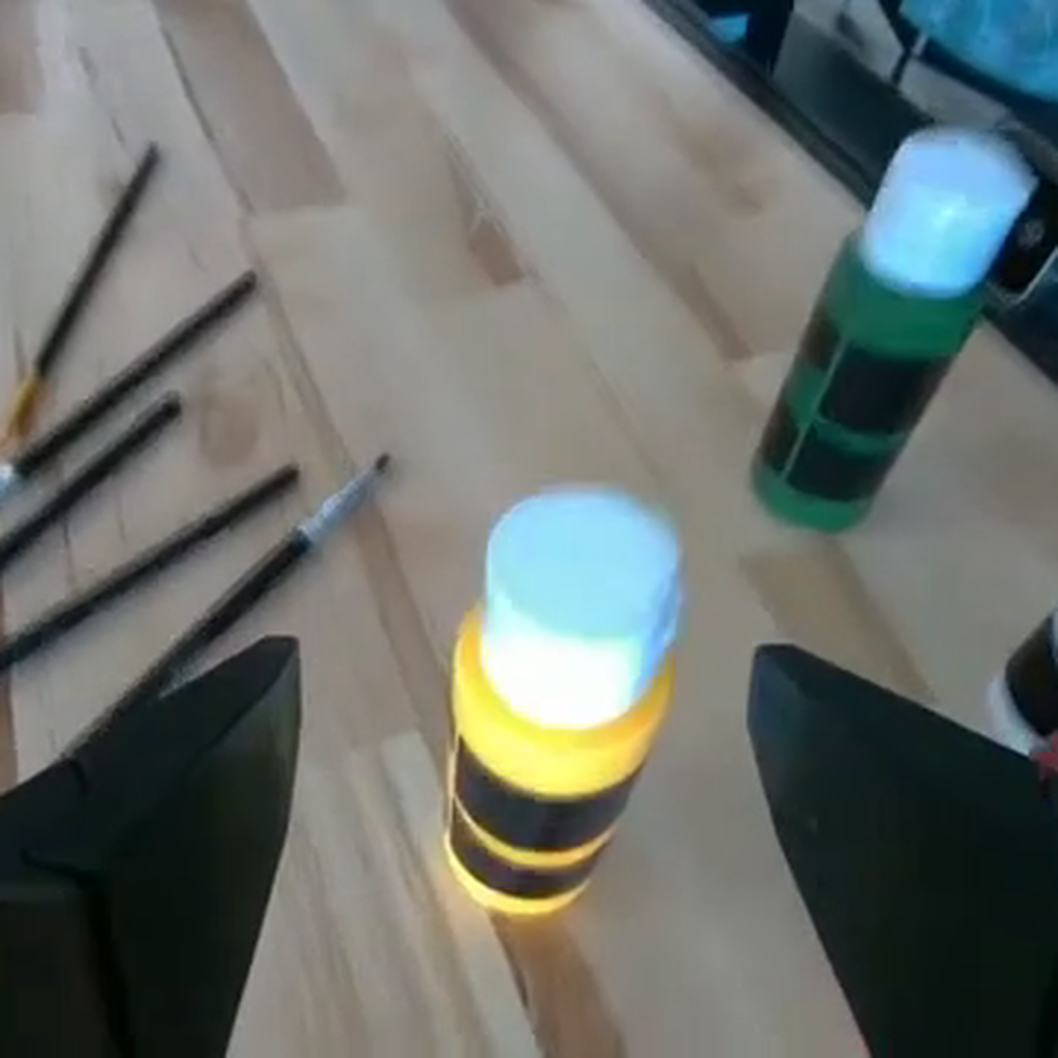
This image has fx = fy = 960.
| the yellow paint bottle seen at (565, 706) range from camera | 13 cm |
| object width the green bottle seen at (883, 336) | 3 cm |
| longest extent of the green bottle seen at (883, 336) | 10 cm |
